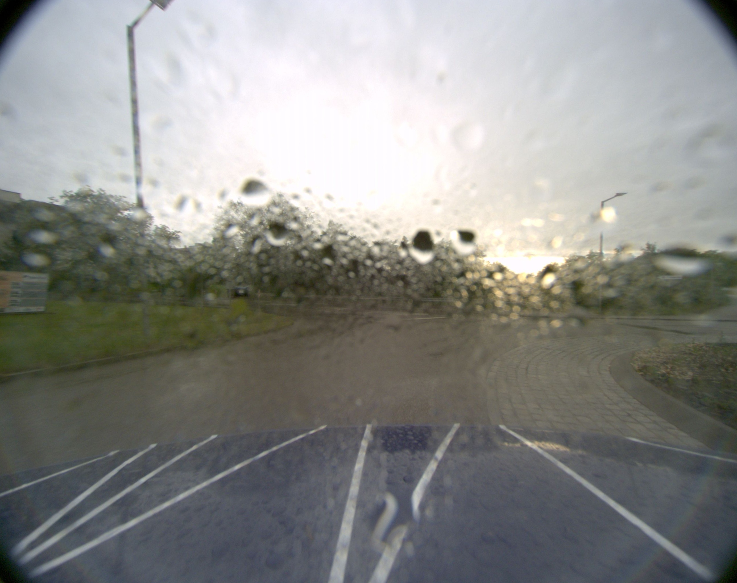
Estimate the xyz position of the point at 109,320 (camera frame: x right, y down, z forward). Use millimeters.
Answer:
(-11404, 1163, 11336)

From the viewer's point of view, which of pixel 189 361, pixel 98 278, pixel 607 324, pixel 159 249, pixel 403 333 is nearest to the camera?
pixel 189 361

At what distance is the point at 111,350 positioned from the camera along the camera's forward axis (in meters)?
6.02

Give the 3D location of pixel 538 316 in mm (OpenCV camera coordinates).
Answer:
(11614, 1506, 17821)

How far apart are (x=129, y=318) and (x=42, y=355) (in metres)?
8.93

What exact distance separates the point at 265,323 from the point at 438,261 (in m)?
18.1

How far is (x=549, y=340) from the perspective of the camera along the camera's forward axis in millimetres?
9294

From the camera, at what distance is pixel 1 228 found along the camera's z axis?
1685 inches

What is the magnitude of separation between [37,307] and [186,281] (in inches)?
1014

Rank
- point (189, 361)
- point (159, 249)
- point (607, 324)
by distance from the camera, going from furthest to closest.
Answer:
point (159, 249)
point (607, 324)
point (189, 361)

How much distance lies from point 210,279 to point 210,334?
39500 millimetres

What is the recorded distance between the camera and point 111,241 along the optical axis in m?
39.0

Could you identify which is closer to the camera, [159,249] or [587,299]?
[587,299]

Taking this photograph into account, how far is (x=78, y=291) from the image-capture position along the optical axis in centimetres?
3325

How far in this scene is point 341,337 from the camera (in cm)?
979

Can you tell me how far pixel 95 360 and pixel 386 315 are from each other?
1333 centimetres

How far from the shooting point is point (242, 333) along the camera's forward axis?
9381mm

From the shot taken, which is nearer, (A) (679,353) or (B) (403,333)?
(A) (679,353)

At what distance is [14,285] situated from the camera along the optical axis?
36.2 ft

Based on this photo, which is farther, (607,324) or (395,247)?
(395,247)

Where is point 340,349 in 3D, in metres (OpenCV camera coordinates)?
(-0.87, 1.64, 7.72)

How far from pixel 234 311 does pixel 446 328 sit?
16995mm

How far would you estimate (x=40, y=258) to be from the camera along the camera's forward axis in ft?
120
